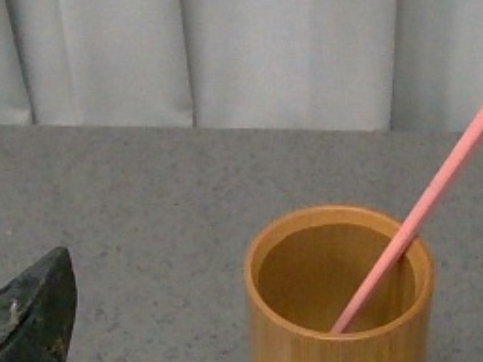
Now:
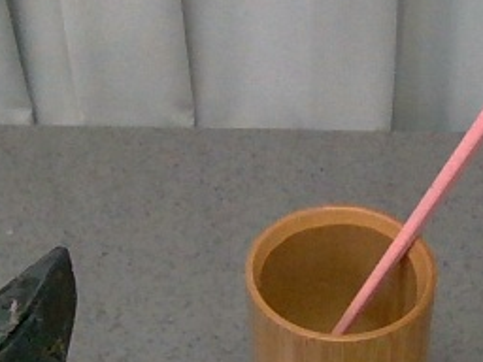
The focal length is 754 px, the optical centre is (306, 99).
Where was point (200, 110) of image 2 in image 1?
[199, 110]
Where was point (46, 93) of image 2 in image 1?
[44, 93]
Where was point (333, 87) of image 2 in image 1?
[331, 87]
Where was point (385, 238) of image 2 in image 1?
[384, 237]
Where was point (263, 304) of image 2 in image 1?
[261, 303]
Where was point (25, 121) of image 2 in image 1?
[24, 121]
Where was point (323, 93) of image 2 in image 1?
[322, 93]
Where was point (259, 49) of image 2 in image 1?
[258, 50]
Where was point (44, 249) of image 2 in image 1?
[43, 249]
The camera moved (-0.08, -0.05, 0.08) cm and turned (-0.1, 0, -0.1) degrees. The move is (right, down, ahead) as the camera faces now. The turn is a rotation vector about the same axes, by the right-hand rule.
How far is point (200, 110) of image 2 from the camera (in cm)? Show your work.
In image 1: (199, 110)
Lens distortion: small
Corrected for the turn = (199, 110) rotated by (0.1, 0, 0.1) degrees = (199, 108)
Shift in y = 108 − 110 = -2 px, too small to triangulate
Depth ≈ 66.8 cm
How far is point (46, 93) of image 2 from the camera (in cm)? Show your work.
In image 1: (44, 93)
Lens distortion: small
Corrected for the turn = (44, 93) rotated by (0.1, 0, 0.1) degrees = (44, 91)
Shift in x = 44 − 46 = -2 px, too small to triangulate
Depth ≈ 64.9 cm
